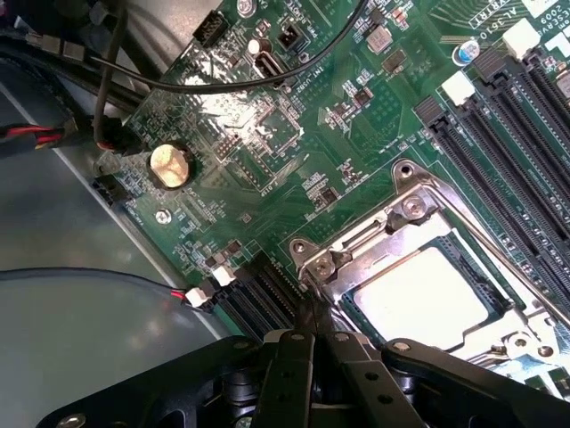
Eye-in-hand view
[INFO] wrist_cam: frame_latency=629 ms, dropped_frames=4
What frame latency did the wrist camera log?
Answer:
629 ms
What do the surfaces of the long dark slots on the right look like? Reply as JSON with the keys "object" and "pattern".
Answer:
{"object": "long dark slots", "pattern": "parallel narrow strips with rows of fine, closely spaced contacts"}
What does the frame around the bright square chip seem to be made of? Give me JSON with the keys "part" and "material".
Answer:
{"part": "frame around the chip", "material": "metal"}
What distance separates the motherboard @ (268, 134) from pixel (526, 292)? Answer in a sentence.
Answer:
The distance of the motherboard @ (268, 134) from pixel (526, 292) is about 12.2 centimeters.
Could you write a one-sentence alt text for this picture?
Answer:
A black robotic gripper reaches over a green computer motherboard with a shiny processor in its metal socket frame.
